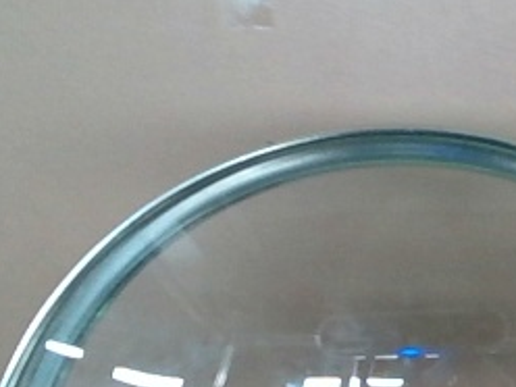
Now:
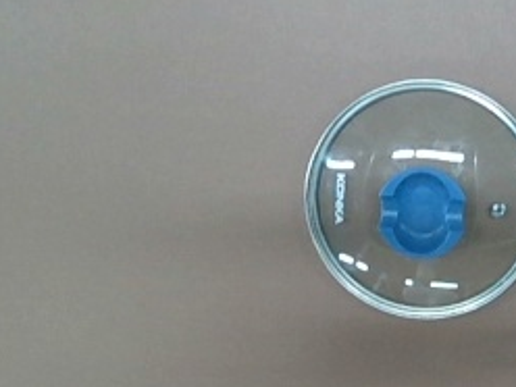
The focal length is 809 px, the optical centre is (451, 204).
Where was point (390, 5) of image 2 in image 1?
[145, 62]
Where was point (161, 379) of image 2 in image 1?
out of view
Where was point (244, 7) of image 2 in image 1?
out of view
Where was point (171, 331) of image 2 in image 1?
out of view
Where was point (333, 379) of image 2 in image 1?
out of view
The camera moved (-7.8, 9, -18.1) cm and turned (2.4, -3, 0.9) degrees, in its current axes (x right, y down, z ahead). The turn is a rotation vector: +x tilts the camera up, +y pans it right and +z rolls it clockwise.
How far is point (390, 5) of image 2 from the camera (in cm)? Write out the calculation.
Same point in image 1: (145, 62)
Lens distortion: small
With the camera's turn undone = (145, 62) rotated by (-2.4, 3, -0.9) degrees = (192, 103)
Disparity in x = 192 - 390 = -198 px
Pixels from centre = 192 - 451 = -259 px
Depth = (focal length * move right - pixels from centre * move ahead) / disparity = (809 * (-7.8) - (-259) * (-18.1)) / (-198) = (-6310.2 - 4687.9) / (-198) = -10998.1 / (-198) = 55.5 cm
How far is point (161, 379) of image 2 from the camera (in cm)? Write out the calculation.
Same point in image 1: out of view, so can't triangulate
Estimated depth ≈ 60.7 cm
